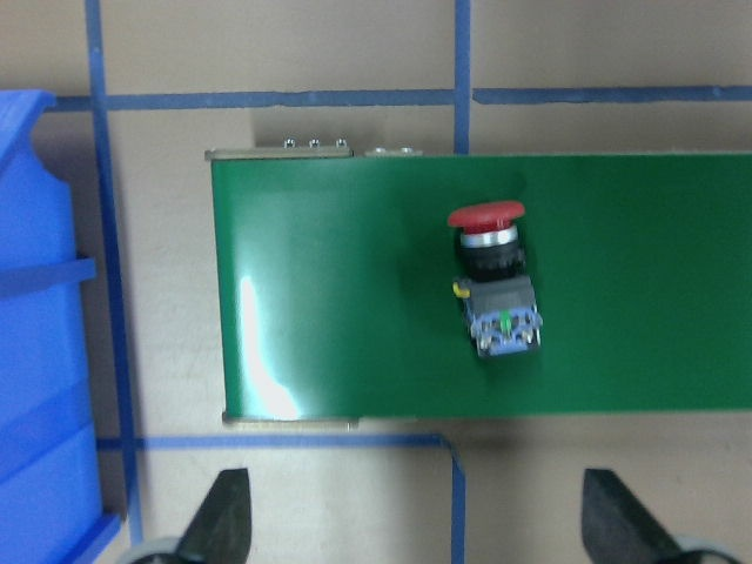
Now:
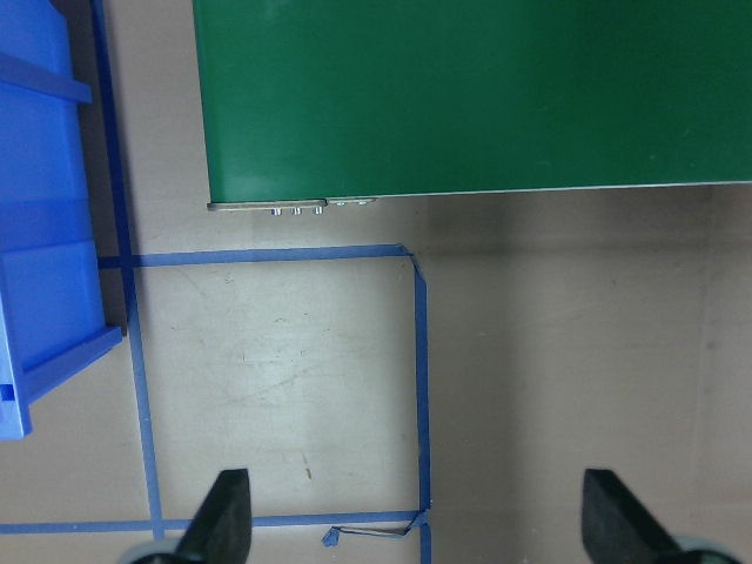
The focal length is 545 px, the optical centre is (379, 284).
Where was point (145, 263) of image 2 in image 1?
[149, 445]
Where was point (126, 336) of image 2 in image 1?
[125, 522]
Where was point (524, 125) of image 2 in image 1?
[591, 342]
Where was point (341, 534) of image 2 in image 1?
out of view
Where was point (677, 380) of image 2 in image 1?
out of view
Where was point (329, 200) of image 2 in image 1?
[358, 418]
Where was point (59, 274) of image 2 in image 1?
[51, 485]
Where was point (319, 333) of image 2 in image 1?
[341, 526]
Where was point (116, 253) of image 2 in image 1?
[117, 433]
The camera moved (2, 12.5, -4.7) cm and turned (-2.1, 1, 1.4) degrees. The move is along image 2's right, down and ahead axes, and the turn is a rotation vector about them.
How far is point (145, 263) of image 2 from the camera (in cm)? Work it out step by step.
In image 1: (149, 445)
Lens distortion: small
Corrected for the turn = (149, 445) rotated by (2.1, -1, -1.4) degrees = (144, 430)
Shift in y = 430 - 263 = 167 px
Pixels from centre = 430 - 284 = 146 px
Depth = (focal length * move down - pixels from centre * move ahead) / shift = (545 * 12.5 - 146 * (-4.7)) / 167 = (6812.5 - (-686.2)) / 167 = 7498.7 / 167 = 44.9 cm
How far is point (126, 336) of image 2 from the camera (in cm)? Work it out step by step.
In image 1: (125, 522)
Lens distortion: small
Corrected for the turn = (125, 522) rotated by (2.1, -1, -1.4) degrees = (123, 507)
Shift in y = 507 - 336 = 171 px
Pixels from centre = 507 - 284 = 223 px
Depth = (focal length * move down - pixels from centre * move ahead) / shift = (545 * 12.5 - 223 * (-4.7)) / 171 = (6812.5 - (-1048.1)) / 171 = 7860.6 / 171 = 46.0 cm
